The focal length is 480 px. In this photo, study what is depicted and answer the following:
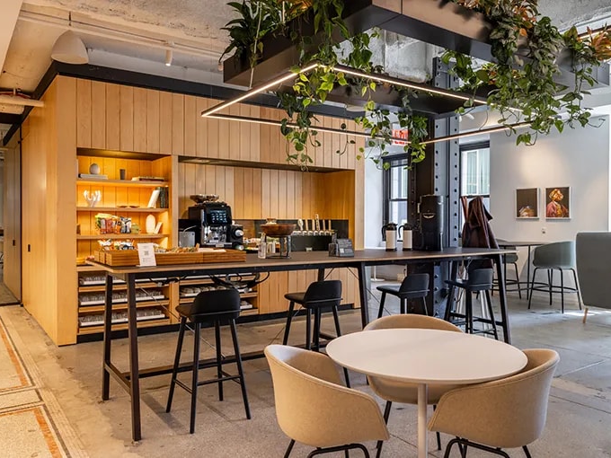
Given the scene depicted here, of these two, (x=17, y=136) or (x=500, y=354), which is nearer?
(x=500, y=354)

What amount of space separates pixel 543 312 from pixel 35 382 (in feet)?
22.0

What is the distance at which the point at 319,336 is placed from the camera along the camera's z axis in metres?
4.16

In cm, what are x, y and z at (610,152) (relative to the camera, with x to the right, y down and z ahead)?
(507, -128, 800)

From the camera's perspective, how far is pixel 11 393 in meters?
3.90

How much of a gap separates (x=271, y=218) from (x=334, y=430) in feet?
18.8

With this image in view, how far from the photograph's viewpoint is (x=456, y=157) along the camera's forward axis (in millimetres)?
5669

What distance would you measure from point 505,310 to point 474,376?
3.58 meters

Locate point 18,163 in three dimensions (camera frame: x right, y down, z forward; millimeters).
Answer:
(-4620, -1048, 7828)

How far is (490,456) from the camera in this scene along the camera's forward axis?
9.26ft

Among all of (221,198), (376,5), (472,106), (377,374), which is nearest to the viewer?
(377,374)

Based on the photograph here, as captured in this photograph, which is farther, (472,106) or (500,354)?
(472,106)

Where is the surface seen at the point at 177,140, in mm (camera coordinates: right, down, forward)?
(-1584, -1095, 6002)

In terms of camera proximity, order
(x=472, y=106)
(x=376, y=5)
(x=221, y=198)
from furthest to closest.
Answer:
(x=221, y=198)
(x=472, y=106)
(x=376, y=5)

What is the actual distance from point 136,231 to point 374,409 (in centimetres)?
490

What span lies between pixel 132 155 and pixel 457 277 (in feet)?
14.5

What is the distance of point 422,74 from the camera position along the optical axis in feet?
15.1

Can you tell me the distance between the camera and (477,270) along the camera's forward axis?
16.2 ft

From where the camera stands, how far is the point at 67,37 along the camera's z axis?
15.6 feet

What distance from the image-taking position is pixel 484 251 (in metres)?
5.06

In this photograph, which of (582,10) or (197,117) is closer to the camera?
(582,10)

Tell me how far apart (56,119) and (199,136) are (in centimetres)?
162

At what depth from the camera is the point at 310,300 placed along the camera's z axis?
3883 mm
